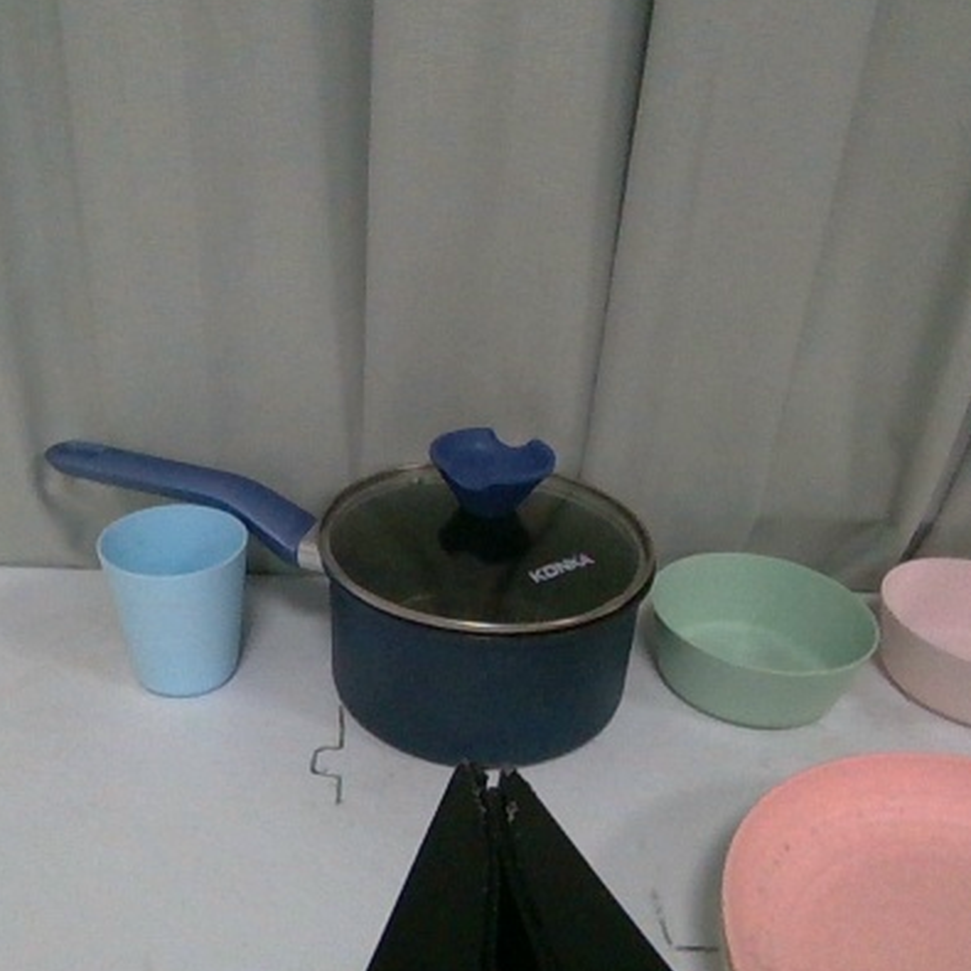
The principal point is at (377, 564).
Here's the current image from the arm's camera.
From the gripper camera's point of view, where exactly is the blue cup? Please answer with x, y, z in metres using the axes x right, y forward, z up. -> (-0.094, 0.494, -0.014)
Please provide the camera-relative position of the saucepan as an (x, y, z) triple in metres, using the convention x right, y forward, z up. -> (0.066, 0.446, -0.043)
